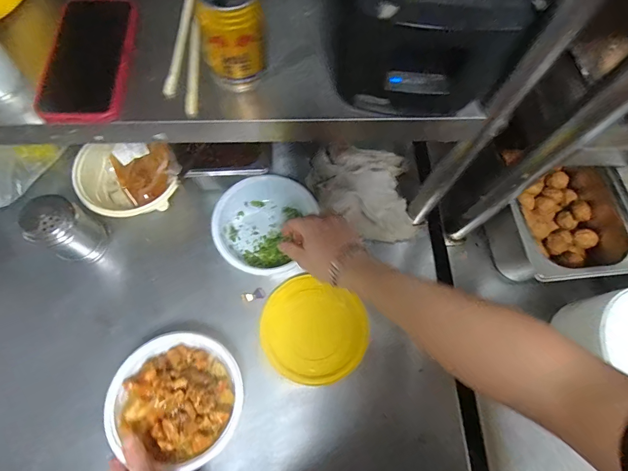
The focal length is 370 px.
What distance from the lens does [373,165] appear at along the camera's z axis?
669 millimetres

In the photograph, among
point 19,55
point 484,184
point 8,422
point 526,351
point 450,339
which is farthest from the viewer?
point 484,184

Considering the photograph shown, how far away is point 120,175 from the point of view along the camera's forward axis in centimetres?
64.0

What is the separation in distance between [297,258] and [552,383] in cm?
29.3

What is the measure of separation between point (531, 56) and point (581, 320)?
471mm

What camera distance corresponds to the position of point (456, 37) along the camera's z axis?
31.0 cm

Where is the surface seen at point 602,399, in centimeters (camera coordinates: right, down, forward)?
(23.2, 13.2, 29.8)

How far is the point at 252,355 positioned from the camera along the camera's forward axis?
59.4 cm

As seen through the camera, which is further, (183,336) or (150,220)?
(150,220)

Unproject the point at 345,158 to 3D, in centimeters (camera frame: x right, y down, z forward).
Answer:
(5.6, -13.6, 65.4)

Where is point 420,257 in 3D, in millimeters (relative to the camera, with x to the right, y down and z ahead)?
(187, 38, 652)

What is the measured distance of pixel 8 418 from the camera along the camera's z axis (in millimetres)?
505

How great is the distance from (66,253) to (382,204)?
1.743 feet

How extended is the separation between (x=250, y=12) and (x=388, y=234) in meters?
0.408

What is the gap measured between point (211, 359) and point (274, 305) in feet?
0.384

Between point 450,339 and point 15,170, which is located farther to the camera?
point 15,170

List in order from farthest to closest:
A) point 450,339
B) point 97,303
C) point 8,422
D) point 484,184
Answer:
1. point 484,184
2. point 97,303
3. point 8,422
4. point 450,339

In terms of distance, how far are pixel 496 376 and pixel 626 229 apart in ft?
1.268

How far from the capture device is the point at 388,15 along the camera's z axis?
11.60 inches

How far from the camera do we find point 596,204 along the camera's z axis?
58.5cm

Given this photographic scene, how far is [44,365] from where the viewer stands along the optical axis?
54.5 centimetres

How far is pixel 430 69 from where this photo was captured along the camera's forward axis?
354 mm
